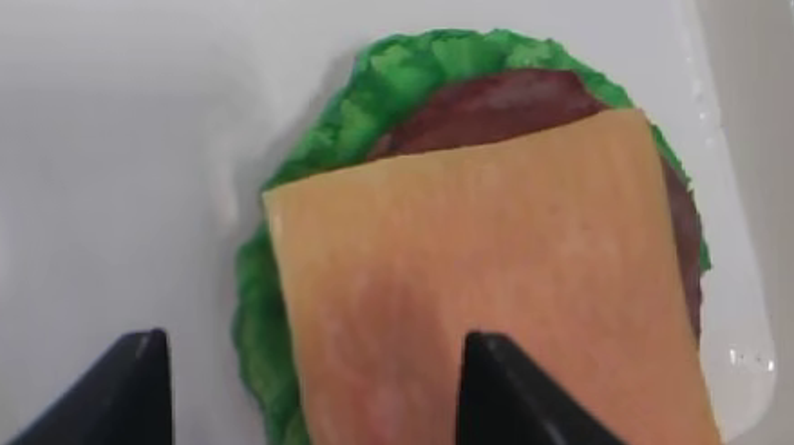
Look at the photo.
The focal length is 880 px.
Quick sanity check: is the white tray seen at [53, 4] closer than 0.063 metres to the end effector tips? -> No
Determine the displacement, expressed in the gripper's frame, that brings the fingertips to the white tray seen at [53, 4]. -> Left by 0.055 metres, up by 0.033 metres and forward by 0.085 metres
